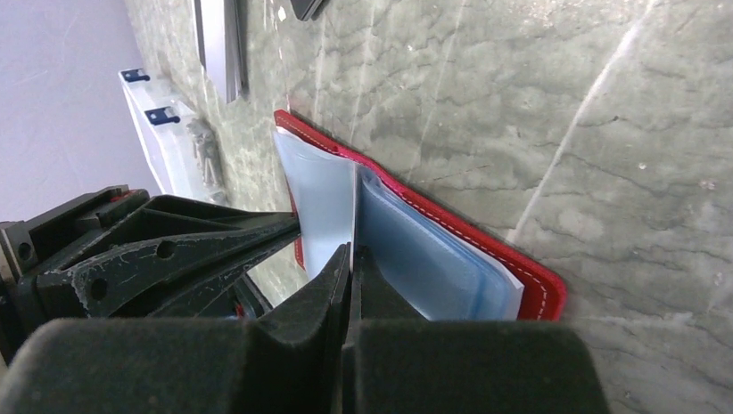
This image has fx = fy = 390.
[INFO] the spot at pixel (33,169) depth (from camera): 0.570 m
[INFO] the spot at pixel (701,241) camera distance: 0.070 m
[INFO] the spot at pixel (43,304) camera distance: 0.128 m
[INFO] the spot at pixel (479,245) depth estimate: 0.115 m
